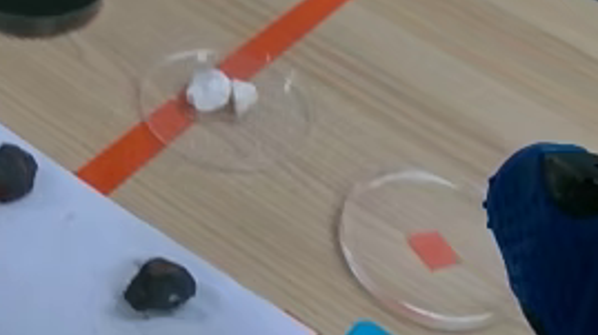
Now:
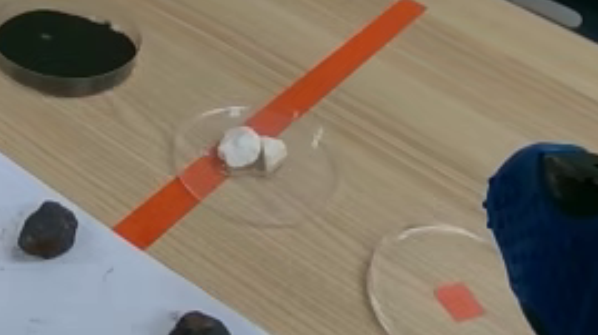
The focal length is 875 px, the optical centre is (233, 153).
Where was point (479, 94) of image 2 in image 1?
[457, 40]
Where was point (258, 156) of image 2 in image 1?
[228, 100]
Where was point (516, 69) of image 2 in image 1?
[497, 16]
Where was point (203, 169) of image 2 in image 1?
[170, 113]
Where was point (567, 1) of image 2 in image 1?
out of view
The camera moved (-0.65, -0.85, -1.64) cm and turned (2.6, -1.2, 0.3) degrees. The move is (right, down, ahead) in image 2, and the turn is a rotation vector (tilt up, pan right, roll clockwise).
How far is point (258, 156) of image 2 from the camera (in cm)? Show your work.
Same point in image 1: (228, 100)
Lens distortion: small
With the camera's turn undone = (228, 100) rotated by (-2.6, 1.2, -0.3) degrees = (246, 140)
Shift in y = 140 - 156 = -16 px
Pixels from centre = 140 - 153 = -13 px
Depth = (focal length * move down - pixels from centre * move ahead) / shift = (875 * (-0.85) - (-13) * (-1.64)) / (-16) = (-743.75 - 21.32) / (-16) = -765.07 / (-16) = 47.8 cm
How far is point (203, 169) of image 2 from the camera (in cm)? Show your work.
Same point in image 1: (170, 113)
Lens distortion: small
With the camera's turn undone = (170, 113) rotated by (-2.6, 1.2, -0.3) degrees = (188, 153)
Shift in y = 153 - 169 = -16 px
Pixels from centre = 153 - 153 = 0 px
Depth = (focal length * move down - pixels from centre * move ahead) / shift = (875 * (-0.85) - 0 * (-1.64)) / (-16) = (-743.75 - 0) / (-16) = -743.75 / (-16) = 46.5 cm
